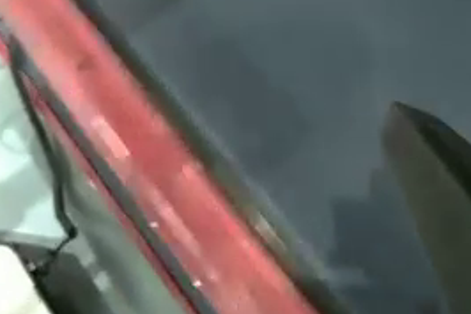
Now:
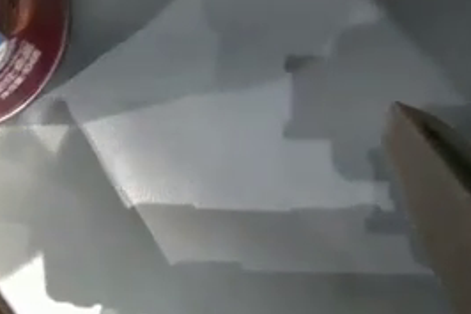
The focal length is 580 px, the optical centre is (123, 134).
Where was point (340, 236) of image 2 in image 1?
[365, 3]
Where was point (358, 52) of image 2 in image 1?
out of view
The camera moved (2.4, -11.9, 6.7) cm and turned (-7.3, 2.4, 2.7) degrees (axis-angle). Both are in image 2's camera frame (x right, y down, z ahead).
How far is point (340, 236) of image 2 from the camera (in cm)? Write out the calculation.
Match in image 1: (365, 3)
Lens distortion: small
Corrected for the turn = (365, 3) rotated by (7.3, -2.4, -2.7) degrees = (337, -86)
Disparity in y = -86 − 236 = -322 px
Pixels from centre = -86 − 134 = -220 px
Depth = (focal length × move down − pixels from centre × move ahead) ÷ disparity = (580 × (-11.9) − (-220) × 6.7) ÷ (-322) = (-6902 − (-1474)) ÷ (-322) = -5428 ÷ (-322) = 16.9 cm
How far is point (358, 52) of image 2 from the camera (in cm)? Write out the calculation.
Match in image 1: out of view, so can't triangulate
Depth by eye ≈ 17.5 cm
